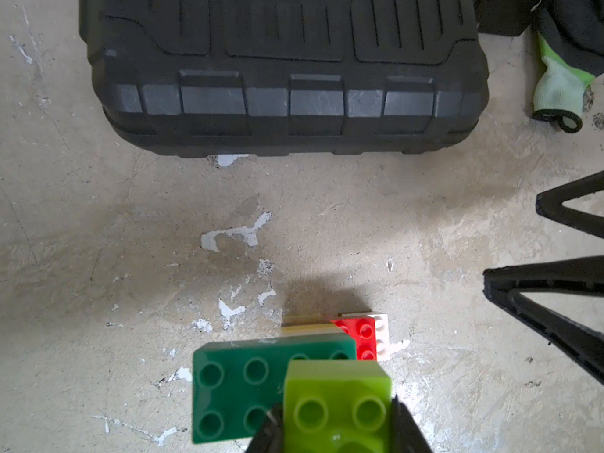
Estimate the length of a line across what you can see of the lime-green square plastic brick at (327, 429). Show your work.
Actual span ≈ 2.9 cm
Edge pixels: (284, 428), (389, 431)
Apparent span = √((389 - 284)² + (431 - 428)²) = 105 px
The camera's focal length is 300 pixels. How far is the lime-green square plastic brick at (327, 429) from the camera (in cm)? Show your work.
Depth = focal length × actual span / apparent span = 300 × 2.9 / 105 = 8.3 cm
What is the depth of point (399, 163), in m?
0.28
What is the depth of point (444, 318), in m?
0.28
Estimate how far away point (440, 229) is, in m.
0.28
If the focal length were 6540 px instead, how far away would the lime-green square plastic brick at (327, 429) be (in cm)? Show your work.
Depth = focal length × actual span / apparent span = 6540 × 2.9 / 105 = 180.6 cm
